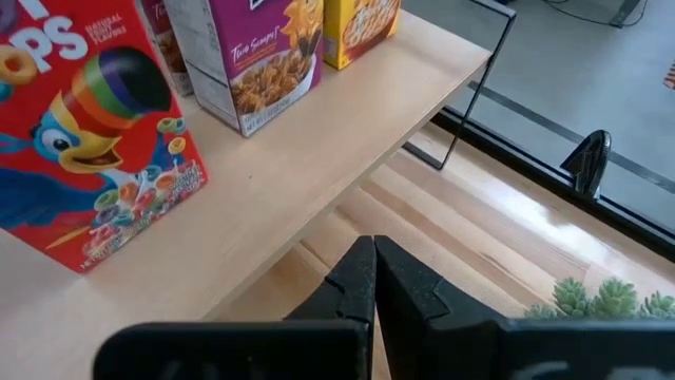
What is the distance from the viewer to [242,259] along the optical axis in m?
0.16

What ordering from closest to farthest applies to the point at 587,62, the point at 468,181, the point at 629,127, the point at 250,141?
the point at 250,141
the point at 468,181
the point at 629,127
the point at 587,62

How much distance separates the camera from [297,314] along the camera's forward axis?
0.196 ft

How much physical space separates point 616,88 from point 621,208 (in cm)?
204.2

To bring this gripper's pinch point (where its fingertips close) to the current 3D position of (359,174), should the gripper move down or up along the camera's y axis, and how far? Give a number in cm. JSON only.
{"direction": "up", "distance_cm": 2.7}

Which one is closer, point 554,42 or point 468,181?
point 468,181

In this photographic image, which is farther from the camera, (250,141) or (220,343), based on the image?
(250,141)

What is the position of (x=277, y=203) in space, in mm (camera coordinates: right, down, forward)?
(-35, 7, 180)

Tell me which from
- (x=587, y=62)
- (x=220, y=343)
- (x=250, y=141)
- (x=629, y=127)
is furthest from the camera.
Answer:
(x=587, y=62)

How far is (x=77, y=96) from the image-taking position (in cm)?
11.0

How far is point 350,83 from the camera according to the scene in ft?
0.79

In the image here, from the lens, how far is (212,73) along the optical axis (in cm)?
17.5

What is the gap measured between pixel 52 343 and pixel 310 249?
207mm

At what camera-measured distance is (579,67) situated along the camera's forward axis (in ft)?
6.49

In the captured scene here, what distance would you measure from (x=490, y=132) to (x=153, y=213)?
365mm

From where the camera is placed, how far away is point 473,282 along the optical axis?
1.034 ft

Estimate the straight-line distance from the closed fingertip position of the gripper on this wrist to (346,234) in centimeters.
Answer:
22.8

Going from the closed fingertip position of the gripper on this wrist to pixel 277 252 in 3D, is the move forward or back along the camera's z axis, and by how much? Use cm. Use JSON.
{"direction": "forward", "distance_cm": 5.8}

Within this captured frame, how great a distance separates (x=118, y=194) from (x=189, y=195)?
0.04 m

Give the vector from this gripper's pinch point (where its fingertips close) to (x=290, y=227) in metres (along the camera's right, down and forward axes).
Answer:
(-0.037, 0.000, 0.063)

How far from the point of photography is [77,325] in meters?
0.14

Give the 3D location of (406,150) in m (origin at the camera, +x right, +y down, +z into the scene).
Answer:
(0.074, -0.046, 0.403)

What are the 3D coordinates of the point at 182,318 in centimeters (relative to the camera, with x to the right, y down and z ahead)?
(-6.8, 5.4, 14.5)

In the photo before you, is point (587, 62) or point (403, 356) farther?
point (587, 62)

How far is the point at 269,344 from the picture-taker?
3.5 centimetres

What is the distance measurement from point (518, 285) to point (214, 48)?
1.023 feet

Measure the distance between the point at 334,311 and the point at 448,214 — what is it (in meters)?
0.32
